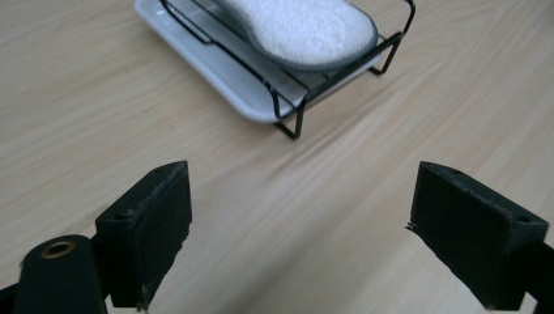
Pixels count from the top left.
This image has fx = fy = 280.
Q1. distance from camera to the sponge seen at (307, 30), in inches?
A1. 7.6 in

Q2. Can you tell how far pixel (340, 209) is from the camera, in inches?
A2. 7.1 in

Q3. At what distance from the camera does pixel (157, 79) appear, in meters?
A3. 0.233 m

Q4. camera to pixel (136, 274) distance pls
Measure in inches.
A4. 2.6 in

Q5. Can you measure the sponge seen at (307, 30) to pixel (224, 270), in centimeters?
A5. 16.1 cm

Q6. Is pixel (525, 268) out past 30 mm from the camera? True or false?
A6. True

